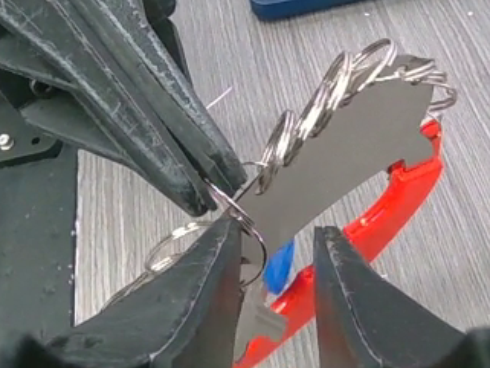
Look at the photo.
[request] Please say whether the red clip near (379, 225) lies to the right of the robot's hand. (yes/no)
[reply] Yes
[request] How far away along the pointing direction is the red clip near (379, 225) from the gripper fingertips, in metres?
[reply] 0.024 m
